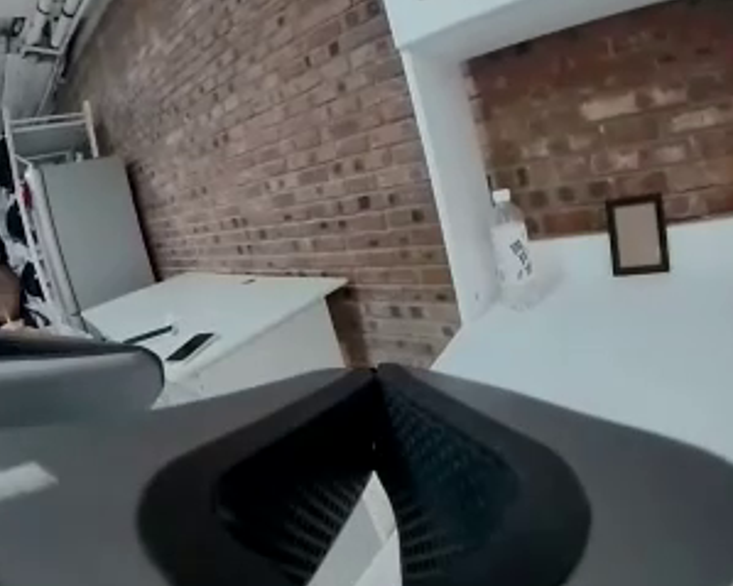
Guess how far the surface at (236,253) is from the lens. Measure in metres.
1.597 m.

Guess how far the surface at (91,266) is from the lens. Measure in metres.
1.839 m.

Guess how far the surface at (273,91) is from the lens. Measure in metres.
1.103 m.

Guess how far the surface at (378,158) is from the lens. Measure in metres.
0.979 m.

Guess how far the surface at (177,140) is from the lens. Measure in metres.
1.582 m.

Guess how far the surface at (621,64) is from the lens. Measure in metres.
0.543 m.

